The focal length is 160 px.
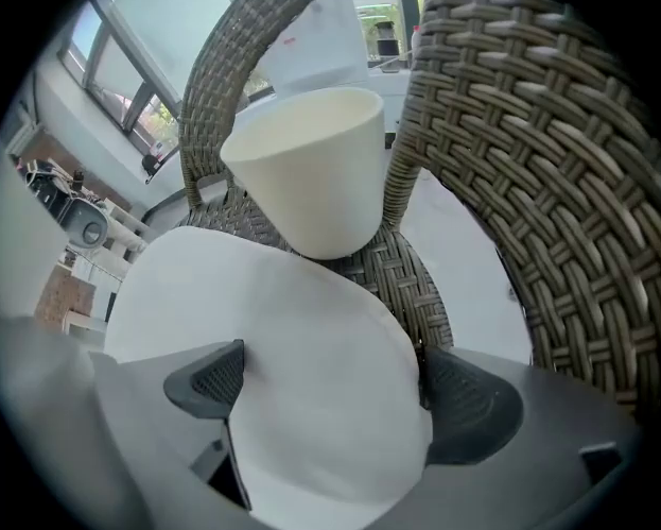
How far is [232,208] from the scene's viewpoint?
0.181 meters

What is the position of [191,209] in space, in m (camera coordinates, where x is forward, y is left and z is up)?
(0.197, 0.216, 0.087)

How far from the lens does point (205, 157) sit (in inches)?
6.19

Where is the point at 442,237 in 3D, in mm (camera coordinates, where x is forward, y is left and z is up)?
(475, -378, 93)

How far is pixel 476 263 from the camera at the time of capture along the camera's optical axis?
39.3cm

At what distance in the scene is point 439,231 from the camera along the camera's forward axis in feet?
1.604

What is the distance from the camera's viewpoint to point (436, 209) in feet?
1.714

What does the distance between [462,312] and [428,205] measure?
40.3cm

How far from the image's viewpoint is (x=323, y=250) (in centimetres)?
9.6

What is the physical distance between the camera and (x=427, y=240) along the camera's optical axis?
0.492m

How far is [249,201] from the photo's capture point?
0.593 feet

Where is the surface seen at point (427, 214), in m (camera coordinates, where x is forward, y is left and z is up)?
(0.533, -0.358, 0.189)

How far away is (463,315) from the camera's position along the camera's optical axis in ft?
1.186
